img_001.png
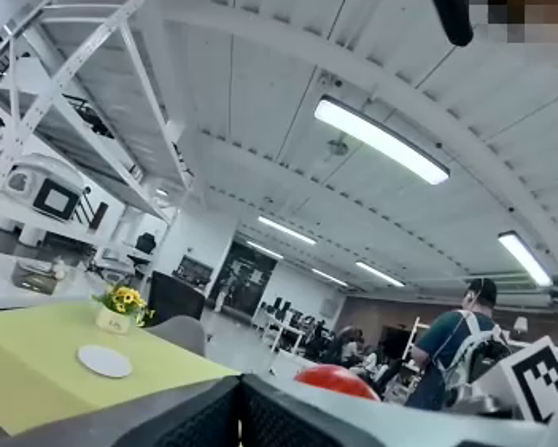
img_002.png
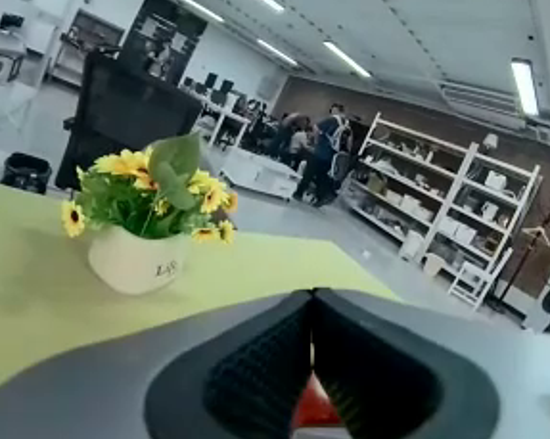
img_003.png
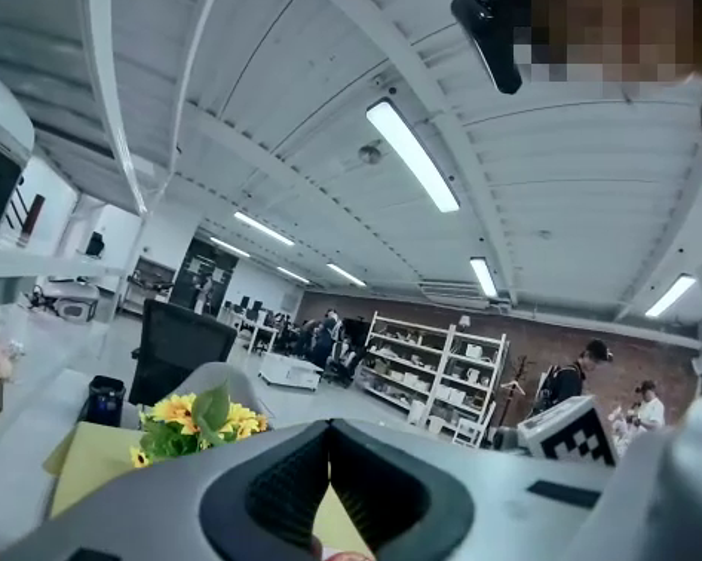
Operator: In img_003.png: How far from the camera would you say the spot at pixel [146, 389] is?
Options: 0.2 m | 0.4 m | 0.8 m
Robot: 0.8 m
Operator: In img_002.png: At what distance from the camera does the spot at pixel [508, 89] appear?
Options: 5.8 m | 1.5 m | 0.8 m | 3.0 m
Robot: 3.0 m
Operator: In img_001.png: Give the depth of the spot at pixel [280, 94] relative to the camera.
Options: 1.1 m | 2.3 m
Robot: 2.3 m
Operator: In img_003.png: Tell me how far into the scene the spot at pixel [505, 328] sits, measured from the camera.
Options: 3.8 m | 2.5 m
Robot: 3.8 m
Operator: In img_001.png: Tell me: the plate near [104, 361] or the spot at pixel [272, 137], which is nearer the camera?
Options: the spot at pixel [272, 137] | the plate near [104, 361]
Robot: the plate near [104, 361]
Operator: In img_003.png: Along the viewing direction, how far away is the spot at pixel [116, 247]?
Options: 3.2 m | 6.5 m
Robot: 3.2 m
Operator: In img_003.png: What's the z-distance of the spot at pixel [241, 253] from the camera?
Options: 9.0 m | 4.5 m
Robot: 4.5 m
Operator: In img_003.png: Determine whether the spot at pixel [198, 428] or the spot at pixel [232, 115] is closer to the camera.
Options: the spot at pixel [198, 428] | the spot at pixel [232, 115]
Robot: the spot at pixel [198, 428]
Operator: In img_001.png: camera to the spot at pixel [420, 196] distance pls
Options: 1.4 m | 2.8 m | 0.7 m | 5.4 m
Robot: 2.8 m
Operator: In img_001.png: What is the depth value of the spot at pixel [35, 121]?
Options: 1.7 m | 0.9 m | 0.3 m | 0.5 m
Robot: 0.5 m
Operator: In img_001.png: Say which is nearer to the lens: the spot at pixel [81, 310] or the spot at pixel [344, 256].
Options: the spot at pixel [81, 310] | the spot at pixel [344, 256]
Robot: the spot at pixel [81, 310]
